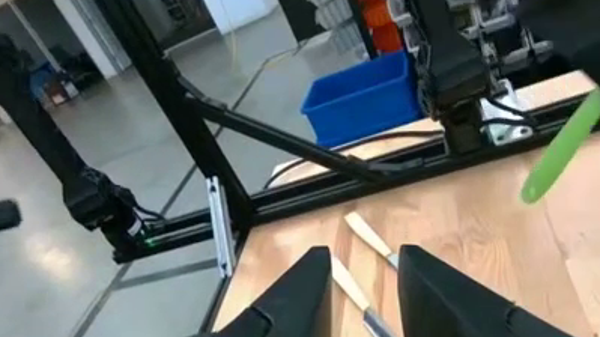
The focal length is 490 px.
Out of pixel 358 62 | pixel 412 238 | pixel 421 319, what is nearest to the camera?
pixel 421 319

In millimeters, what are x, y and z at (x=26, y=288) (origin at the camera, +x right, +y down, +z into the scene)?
(-1760, 772, 3159)

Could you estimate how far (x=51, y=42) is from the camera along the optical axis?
190.77 inches

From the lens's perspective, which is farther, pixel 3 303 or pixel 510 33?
pixel 3 303

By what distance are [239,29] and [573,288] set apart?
4917 mm

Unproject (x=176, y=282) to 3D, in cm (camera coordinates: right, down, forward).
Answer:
(-61.6, 57.1, 245.2)

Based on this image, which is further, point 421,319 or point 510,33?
point 510,33

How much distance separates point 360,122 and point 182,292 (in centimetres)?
119.1

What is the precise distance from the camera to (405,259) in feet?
0.323

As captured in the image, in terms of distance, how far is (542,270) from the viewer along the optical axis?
0.472m

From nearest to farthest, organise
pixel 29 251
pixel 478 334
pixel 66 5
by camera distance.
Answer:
pixel 478 334 < pixel 29 251 < pixel 66 5

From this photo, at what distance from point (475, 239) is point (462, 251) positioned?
0.92 inches

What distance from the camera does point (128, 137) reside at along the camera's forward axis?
14.530 ft

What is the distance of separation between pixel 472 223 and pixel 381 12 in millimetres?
2220

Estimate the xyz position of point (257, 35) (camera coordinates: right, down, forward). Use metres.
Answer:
(-0.423, -1.350, 5.036)

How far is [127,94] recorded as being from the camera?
16.884 ft

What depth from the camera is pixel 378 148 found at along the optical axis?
0.819 meters

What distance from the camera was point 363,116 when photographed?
2.401 metres

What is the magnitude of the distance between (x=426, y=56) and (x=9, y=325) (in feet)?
10.012

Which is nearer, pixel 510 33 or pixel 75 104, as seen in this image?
pixel 510 33

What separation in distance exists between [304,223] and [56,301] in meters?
2.610

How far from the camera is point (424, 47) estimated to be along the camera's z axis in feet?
1.952

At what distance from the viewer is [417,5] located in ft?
1.861
